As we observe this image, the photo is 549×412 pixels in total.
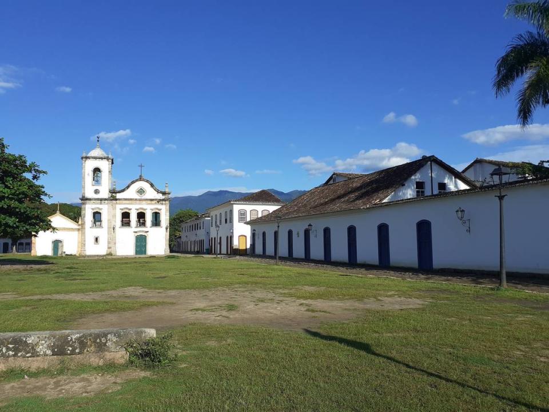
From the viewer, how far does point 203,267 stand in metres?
22.1

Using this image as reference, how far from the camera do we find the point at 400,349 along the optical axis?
5.21 metres

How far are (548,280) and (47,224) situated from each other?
21.5 meters

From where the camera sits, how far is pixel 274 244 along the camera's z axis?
118 feet

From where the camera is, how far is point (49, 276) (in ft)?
54.9

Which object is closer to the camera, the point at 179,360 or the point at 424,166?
the point at 179,360

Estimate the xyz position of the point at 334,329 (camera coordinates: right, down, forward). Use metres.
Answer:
(0.90, 1.87, 6.42)

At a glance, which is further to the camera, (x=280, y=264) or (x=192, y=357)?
(x=280, y=264)

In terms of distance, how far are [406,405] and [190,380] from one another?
2.03 metres

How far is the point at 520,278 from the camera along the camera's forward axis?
1421 cm

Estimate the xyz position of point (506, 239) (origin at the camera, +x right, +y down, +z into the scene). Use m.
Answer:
(8.36, 1.21, 15.29)

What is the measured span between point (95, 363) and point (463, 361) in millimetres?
4093

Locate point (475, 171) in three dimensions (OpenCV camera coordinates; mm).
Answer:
(16645, -2818, 35125)

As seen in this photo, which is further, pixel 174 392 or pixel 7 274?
pixel 7 274

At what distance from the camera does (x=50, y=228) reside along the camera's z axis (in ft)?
70.5

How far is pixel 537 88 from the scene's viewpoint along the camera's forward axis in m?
15.3

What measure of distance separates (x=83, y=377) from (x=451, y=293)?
9.21 meters

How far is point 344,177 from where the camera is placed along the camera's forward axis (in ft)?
117

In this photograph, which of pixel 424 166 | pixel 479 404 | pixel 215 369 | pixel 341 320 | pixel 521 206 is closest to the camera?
pixel 479 404

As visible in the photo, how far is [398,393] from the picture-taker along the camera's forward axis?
385 cm

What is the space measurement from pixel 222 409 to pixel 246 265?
66.0 feet

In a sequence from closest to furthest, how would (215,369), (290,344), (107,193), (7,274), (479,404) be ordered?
(479,404), (215,369), (290,344), (7,274), (107,193)

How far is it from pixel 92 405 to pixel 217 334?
258 cm
